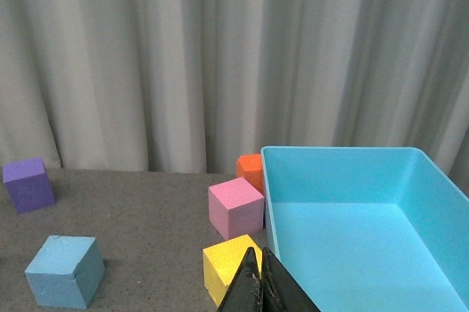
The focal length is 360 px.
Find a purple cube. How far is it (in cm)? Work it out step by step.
Location: (26, 179)
Endpoints: (19, 161), (35, 209)
Span in the image = √((35 - 19)² + (209 - 161)²) = 51 px
Physical span ≈ 8.3 cm
Distance from the camera = focal length × physical span / span in the image = 360 × 8.3 / 51 = 58.6 cm
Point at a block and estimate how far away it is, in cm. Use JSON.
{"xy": [63, 275], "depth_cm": 37.8}
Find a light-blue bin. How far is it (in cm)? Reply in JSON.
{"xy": [389, 248], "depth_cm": 49.4}
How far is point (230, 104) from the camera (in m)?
0.65
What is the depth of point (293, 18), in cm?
58.5
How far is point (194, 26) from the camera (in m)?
0.55
